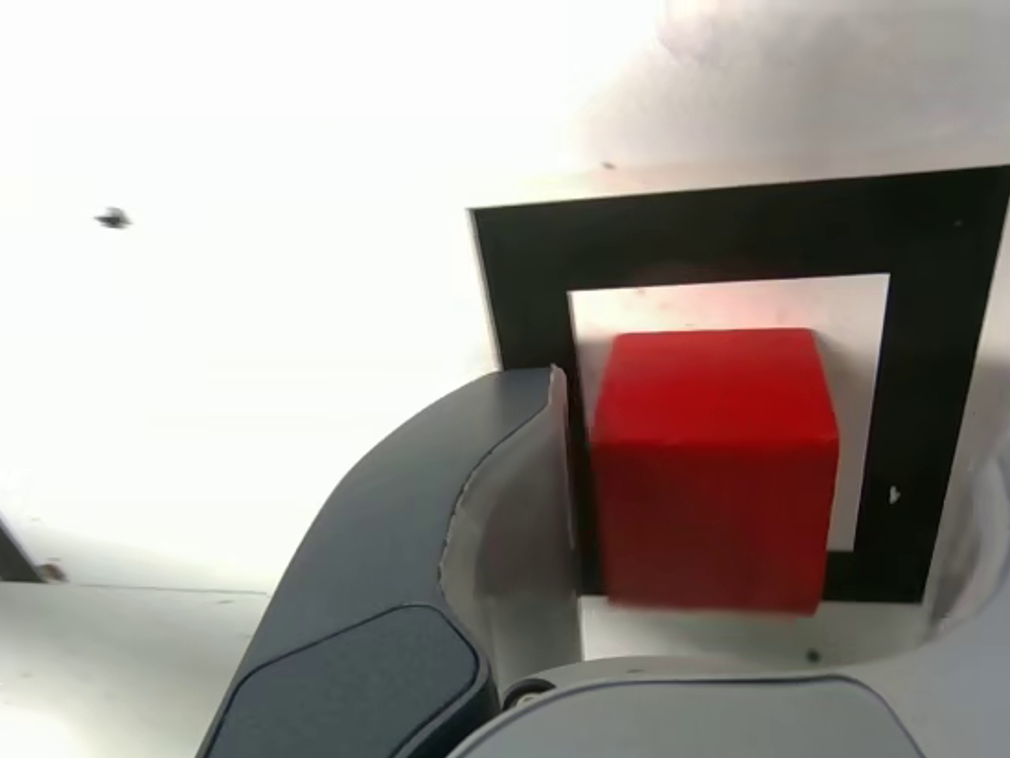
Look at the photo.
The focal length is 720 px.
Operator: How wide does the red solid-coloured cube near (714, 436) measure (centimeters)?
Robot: 3.8 centimeters
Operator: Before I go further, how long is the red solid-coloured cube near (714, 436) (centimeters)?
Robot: 5.4 centimeters
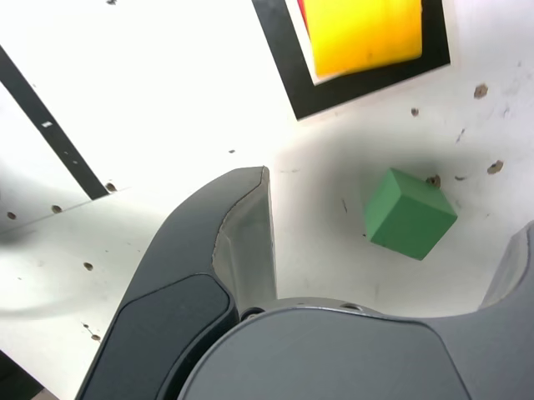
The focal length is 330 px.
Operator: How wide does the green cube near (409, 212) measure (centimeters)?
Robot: 5.3 centimeters
